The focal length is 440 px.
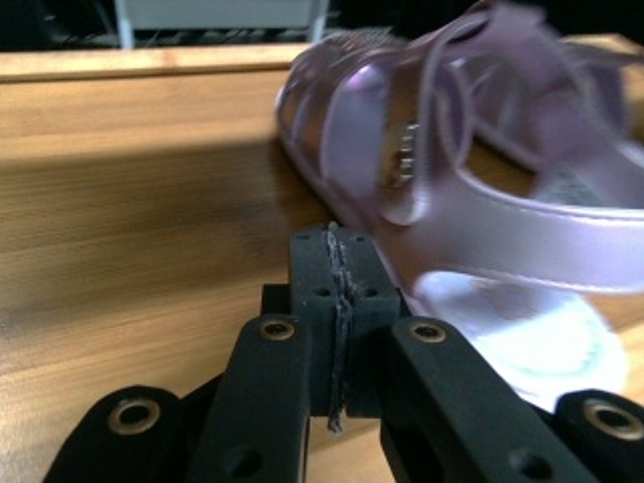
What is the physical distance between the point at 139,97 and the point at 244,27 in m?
1.676

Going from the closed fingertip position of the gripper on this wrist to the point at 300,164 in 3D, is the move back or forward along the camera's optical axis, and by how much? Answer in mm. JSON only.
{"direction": "forward", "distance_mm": 52}

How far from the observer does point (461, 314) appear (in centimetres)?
12.1

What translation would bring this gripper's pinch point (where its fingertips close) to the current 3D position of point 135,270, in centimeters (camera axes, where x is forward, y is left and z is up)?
(1.8, 5.9, -0.2)

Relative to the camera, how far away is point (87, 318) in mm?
117

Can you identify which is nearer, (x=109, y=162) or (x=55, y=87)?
(x=109, y=162)

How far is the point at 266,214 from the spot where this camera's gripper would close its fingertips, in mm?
53

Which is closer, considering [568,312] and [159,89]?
[568,312]

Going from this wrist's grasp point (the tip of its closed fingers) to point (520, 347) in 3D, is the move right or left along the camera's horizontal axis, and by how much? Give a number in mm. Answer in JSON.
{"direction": "right", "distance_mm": 50}

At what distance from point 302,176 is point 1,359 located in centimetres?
11.9

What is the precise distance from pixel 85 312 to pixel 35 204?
0.050 meters

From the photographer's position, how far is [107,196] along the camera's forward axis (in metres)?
0.150

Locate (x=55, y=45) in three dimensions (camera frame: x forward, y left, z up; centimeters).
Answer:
(177.2, 113.8, 83.8)

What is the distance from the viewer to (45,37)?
1.409 m

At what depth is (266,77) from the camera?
0.751 ft

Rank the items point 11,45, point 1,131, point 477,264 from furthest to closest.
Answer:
point 11,45 > point 1,131 > point 477,264

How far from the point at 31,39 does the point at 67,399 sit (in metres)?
1.752

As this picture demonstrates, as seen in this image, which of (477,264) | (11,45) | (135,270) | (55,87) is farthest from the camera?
(11,45)

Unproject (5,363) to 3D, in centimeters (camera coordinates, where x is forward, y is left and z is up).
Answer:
(10.4, 8.0, -3.1)

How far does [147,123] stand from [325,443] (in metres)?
0.147

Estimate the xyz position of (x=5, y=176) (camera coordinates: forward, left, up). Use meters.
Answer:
(0.147, 0.113, 0.023)

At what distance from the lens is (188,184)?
0.162 meters

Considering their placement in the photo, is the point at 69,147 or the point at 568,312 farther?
the point at 69,147

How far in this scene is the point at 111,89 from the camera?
0.195m

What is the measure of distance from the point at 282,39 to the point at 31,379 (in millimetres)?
2311

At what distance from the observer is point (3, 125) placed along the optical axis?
16.5 centimetres

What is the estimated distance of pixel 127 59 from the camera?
0.687 feet
